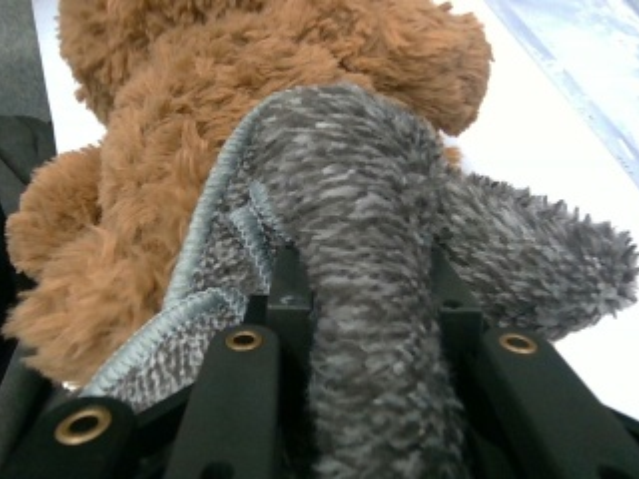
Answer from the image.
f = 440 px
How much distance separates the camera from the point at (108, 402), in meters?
0.060 meters
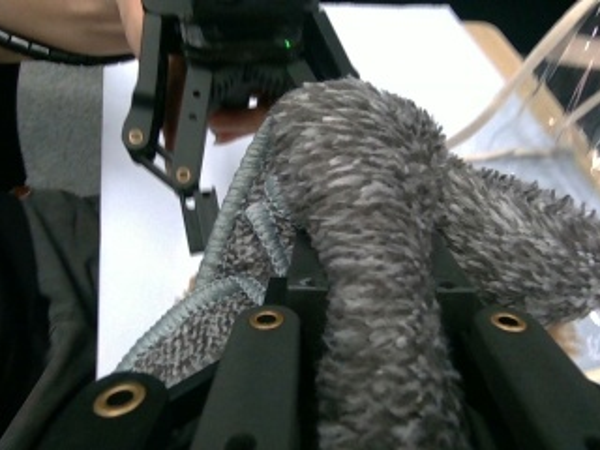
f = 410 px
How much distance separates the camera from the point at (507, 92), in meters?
0.332 meters
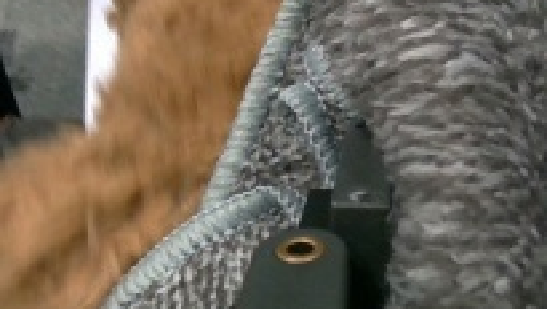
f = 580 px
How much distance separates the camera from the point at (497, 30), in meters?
0.082 meters
